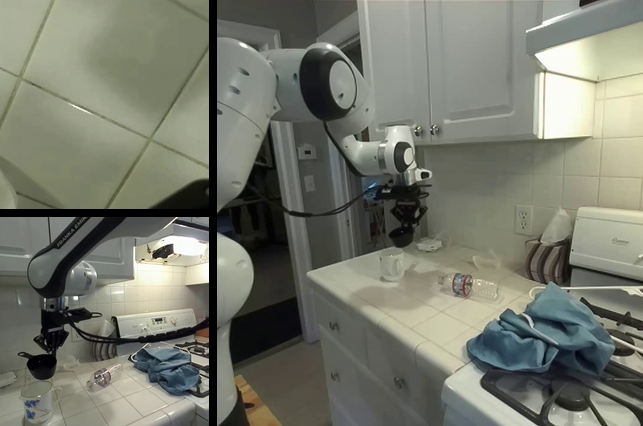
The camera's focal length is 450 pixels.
Looking at point (183,196) and point (197,123), what sits nearer the lens is point (183,196).
Point (183,196) and point (197,123) are 0.24 m apart.
The estimated depth of point (200,62) from the camera is 0.33 m.
Taking depth into account, point (118,176) and point (9,129) are 0.10 m apart.
